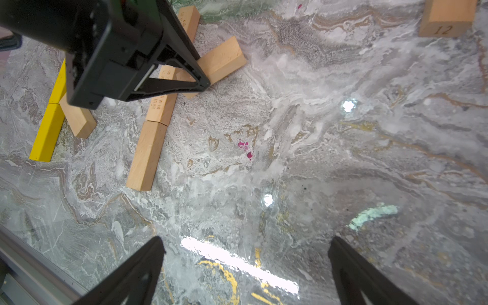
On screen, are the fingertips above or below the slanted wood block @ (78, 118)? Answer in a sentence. The fingertips appear below the slanted wood block @ (78, 118) in the picture.
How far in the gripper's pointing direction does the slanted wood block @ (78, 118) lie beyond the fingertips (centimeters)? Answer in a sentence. Looking down the gripper's axis, the fingertips are behind the slanted wood block @ (78, 118) by 18.5 cm.
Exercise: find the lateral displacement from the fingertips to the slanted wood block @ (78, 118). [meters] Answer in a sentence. Laterally, the slanted wood block @ (78, 118) lies away from the gripper tips by 0.252 m to the left.
